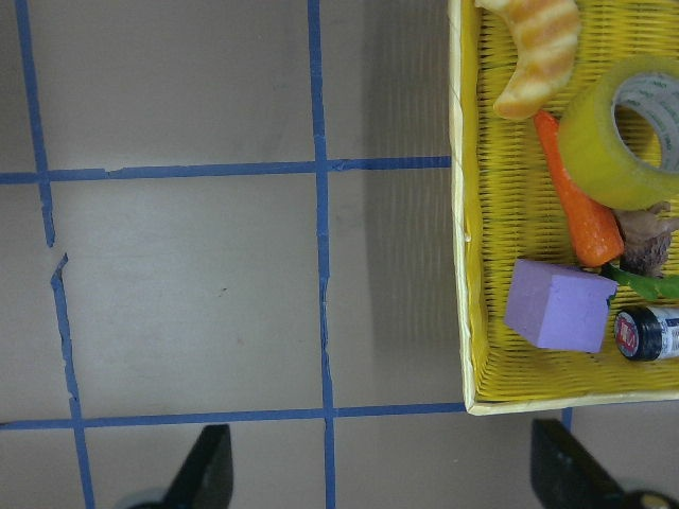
- Tell me how far the end effector's fingertips are from the tape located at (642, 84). A rough figure will do.
- I estimate 37 cm.
